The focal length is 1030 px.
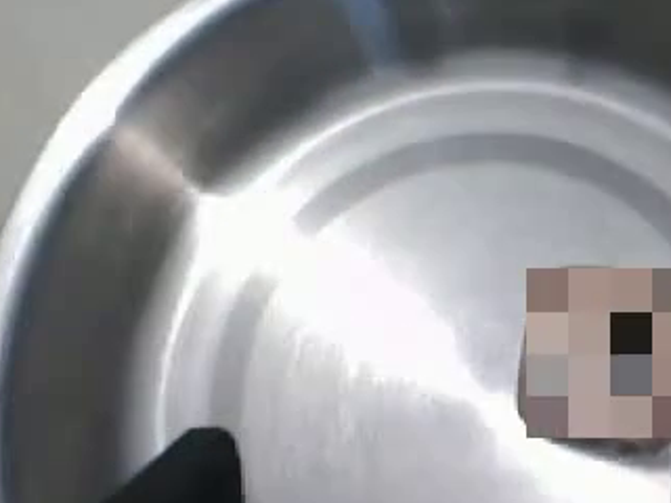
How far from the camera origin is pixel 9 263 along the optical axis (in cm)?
19.6

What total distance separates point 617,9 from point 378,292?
7.7 cm

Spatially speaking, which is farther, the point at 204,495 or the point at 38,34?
the point at 38,34

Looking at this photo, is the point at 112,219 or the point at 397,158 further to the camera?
the point at 397,158

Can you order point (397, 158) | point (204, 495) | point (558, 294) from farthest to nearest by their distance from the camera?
point (397, 158) → point (558, 294) → point (204, 495)

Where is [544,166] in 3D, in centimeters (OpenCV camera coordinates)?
(4.6, -1.9, 22.4)

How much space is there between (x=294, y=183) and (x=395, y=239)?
0.087 feet

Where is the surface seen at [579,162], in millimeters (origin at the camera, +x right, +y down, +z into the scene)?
(53, -19, 222)

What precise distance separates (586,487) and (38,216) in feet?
0.388

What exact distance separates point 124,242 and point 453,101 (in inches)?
3.07

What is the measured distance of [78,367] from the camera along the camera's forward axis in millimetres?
212

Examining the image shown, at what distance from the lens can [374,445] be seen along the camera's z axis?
0.217 meters

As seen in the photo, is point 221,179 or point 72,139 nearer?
point 72,139

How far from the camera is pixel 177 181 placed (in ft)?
0.729

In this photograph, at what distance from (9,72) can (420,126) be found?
4.24 inches

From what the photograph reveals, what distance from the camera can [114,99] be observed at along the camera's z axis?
202 millimetres

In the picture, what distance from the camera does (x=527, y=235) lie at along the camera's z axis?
0.221 metres

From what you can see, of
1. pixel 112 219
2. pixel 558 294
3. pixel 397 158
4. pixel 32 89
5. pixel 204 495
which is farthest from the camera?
pixel 32 89

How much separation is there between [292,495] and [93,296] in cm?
5.8

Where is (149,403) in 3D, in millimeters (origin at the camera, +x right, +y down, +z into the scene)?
(-40, 33, 226)

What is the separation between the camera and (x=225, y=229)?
233mm

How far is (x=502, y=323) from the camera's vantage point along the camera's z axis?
0.714ft

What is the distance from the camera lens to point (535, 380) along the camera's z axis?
0.609ft
